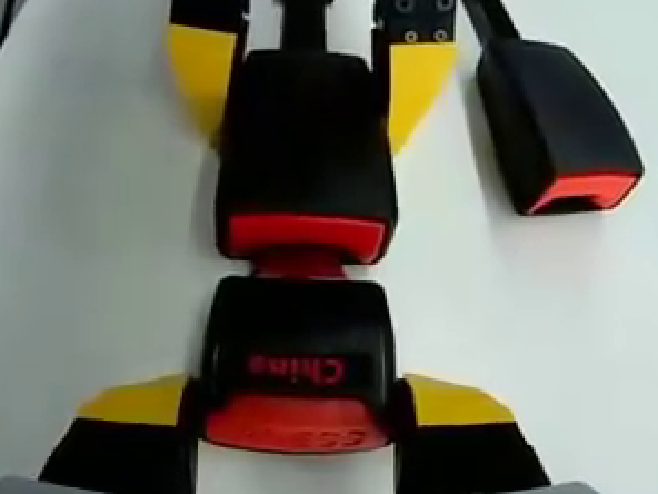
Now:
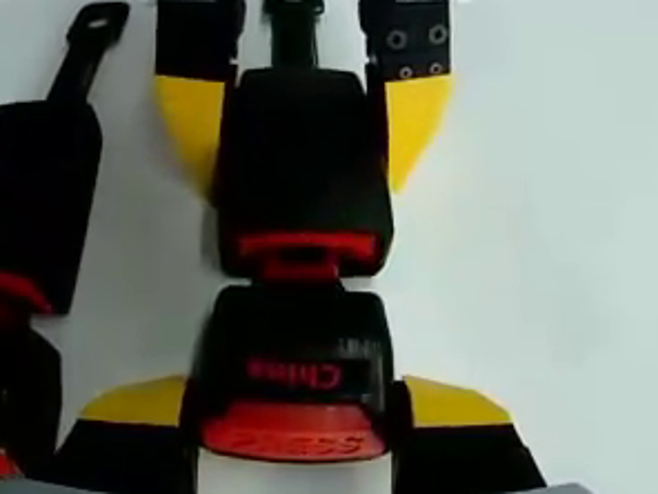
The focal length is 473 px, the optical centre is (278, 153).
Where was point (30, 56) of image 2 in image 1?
hidden
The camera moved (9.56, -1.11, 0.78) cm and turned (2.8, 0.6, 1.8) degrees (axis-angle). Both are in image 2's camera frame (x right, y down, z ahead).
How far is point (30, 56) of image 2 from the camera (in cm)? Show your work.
Same point in image 1: hidden, so can't triangulate
Estimated depth ≈ 21.4 cm
